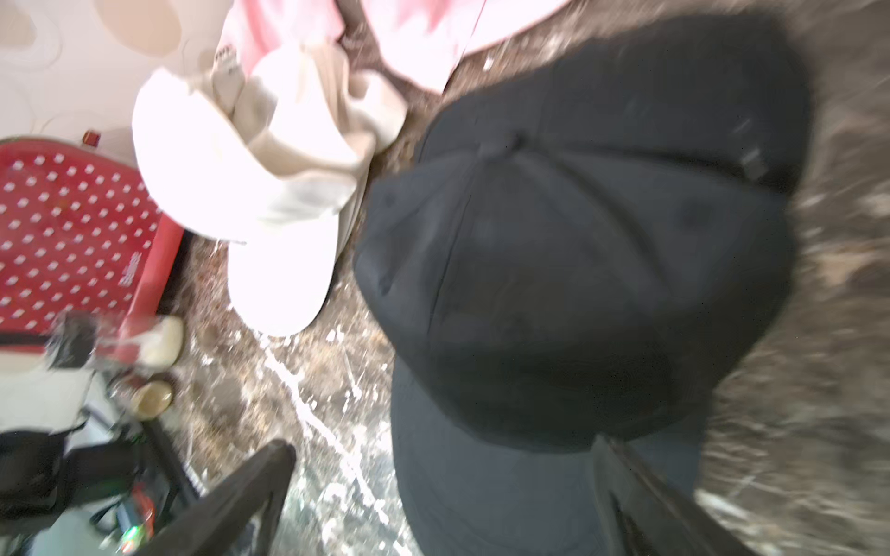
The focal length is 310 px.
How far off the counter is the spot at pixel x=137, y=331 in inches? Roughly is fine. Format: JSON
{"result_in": 2}
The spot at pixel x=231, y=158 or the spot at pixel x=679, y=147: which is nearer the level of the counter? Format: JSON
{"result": "spot at pixel x=679, y=147"}
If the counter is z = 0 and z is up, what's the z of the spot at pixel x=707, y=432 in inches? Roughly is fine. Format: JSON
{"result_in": 0}
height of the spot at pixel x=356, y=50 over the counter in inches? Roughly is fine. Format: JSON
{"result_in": 0}
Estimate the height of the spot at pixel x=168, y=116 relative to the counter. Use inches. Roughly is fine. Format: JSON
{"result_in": 5}
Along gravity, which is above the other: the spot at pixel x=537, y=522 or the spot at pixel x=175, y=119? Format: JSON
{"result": "spot at pixel x=175, y=119"}
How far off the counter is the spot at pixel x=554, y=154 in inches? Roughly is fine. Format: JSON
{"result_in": 3}
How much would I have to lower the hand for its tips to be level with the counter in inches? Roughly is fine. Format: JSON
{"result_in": 4}
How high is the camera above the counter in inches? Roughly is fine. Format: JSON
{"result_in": 8}
